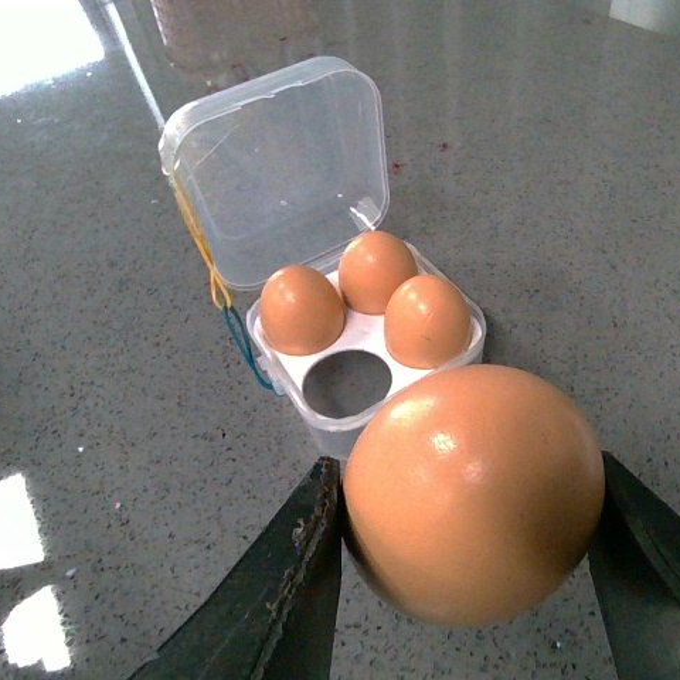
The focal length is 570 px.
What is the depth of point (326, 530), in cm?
7.9
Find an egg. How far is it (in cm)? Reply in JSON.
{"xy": [475, 478], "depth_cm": 7.7}
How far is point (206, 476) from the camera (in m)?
0.273
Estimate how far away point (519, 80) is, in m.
0.525
